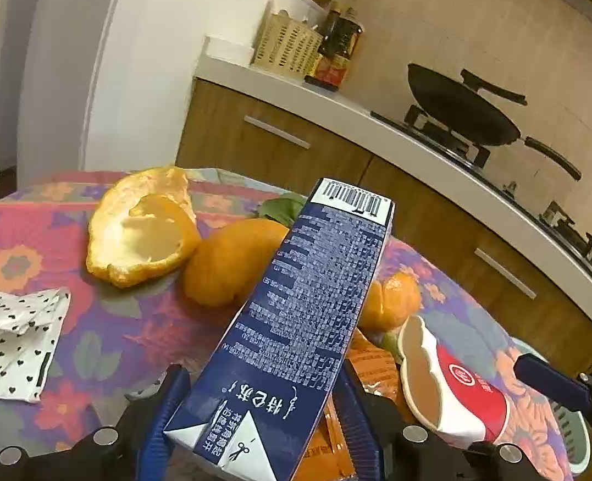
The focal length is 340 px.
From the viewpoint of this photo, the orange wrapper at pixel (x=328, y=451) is 12.6 cm away.
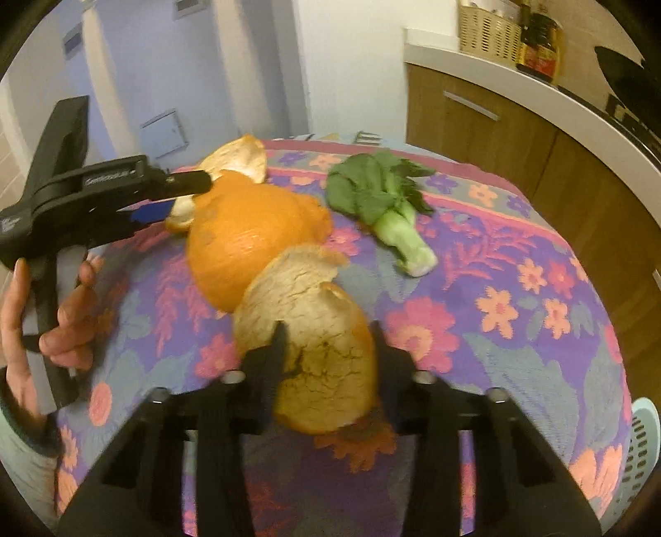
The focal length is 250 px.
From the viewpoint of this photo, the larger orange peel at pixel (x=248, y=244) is 12.3 cm away.
